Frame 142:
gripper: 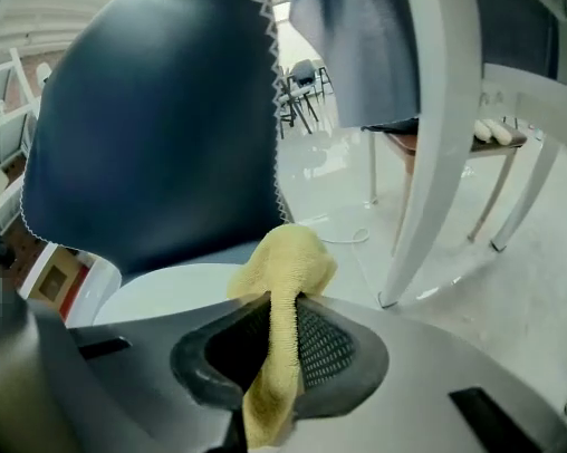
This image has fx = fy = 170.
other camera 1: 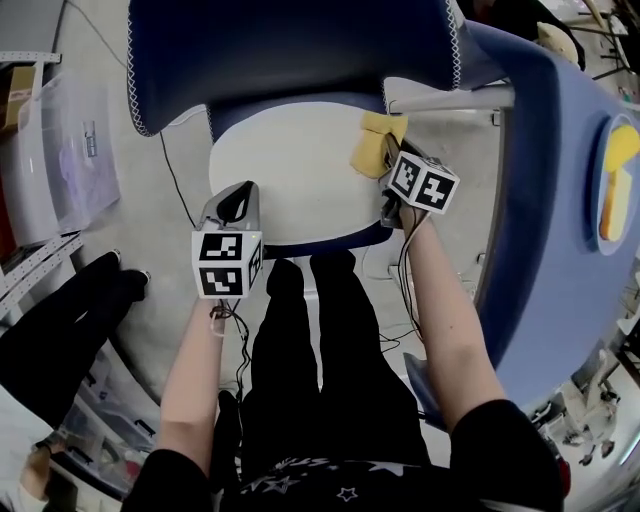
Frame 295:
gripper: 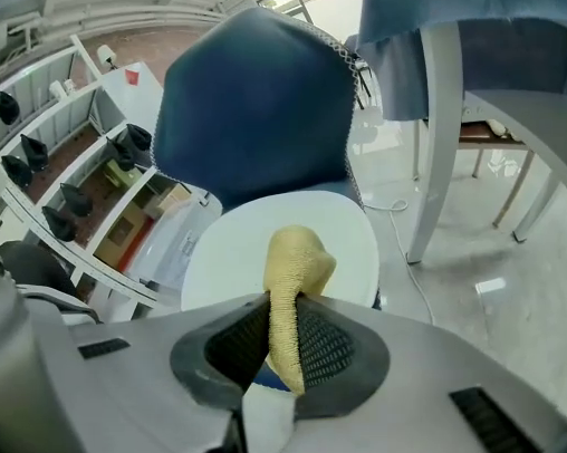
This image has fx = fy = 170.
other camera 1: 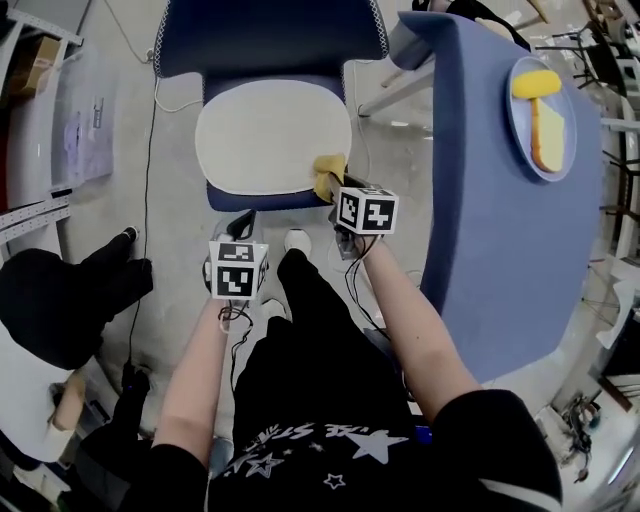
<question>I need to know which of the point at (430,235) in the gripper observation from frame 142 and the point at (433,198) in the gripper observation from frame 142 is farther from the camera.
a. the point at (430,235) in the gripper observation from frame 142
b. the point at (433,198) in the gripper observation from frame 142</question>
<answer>a</answer>
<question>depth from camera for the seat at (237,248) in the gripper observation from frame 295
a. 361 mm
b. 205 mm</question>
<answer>a</answer>
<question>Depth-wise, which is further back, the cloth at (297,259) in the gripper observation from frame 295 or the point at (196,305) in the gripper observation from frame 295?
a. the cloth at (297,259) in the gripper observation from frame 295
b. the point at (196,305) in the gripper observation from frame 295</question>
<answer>b</answer>
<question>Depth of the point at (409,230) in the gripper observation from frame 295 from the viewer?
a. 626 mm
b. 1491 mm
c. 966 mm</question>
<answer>a</answer>
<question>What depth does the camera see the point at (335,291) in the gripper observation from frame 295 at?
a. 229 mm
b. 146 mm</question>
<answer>a</answer>
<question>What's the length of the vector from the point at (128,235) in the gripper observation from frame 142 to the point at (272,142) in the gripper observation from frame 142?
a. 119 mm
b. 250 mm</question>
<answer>b</answer>
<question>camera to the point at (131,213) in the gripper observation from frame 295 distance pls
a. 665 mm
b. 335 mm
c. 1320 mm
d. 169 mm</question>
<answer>c</answer>
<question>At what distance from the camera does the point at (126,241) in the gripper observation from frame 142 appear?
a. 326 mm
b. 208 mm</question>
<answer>b</answer>
